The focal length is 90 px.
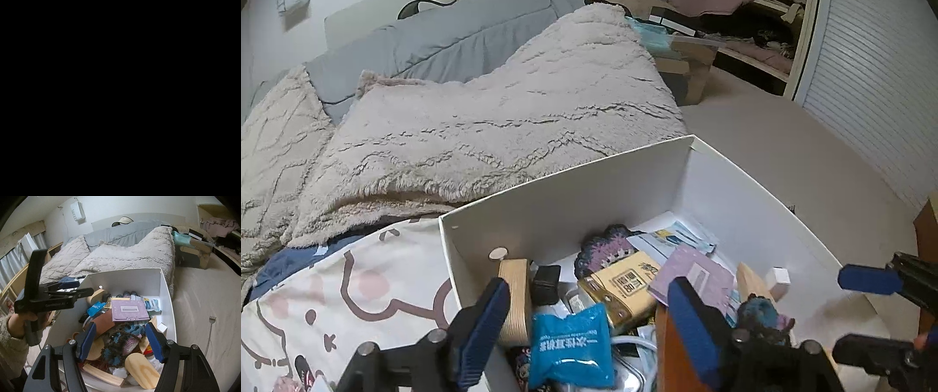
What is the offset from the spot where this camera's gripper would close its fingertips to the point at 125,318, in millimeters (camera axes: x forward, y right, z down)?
(87, 8, 7)

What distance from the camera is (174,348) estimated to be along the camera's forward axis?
6.4cm

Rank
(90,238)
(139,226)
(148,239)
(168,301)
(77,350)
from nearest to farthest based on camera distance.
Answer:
(77,350) < (168,301) < (148,239) < (139,226) < (90,238)

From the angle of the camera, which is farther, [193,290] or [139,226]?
[139,226]

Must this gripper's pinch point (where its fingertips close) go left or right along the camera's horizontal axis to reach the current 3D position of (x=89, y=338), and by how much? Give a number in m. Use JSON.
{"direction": "left", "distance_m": 0.036}

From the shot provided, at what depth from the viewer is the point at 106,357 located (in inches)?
6.10

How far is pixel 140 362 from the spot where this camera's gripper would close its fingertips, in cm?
9.1

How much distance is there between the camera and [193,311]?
25.8 cm

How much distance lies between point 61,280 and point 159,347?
29.53 inches

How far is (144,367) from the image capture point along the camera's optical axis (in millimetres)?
137

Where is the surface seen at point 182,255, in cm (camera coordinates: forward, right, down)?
(41.7, 36.1, -26.1)

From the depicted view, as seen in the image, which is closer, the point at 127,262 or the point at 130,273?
the point at 130,273

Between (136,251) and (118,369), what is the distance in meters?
0.438

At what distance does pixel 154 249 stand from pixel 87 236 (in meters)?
0.757

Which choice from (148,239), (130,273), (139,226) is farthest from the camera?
(139,226)

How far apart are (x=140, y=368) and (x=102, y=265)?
0.465m

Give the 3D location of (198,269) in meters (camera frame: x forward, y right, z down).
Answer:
(0.419, 0.491, -0.194)

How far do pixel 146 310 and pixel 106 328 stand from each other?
0.375 ft

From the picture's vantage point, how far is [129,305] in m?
0.248

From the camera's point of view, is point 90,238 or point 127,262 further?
point 90,238

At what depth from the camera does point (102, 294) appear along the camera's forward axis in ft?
1.127

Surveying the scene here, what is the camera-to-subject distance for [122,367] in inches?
5.82

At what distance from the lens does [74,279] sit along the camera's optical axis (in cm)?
57.3

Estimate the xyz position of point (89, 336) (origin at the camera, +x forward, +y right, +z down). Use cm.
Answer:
(9.1, -3.4, 4.0)

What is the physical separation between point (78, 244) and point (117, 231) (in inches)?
14.69

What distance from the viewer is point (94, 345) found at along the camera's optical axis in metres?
0.184

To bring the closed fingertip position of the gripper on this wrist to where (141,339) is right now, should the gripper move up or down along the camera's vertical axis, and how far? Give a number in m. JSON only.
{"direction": "down", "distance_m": 0.048}
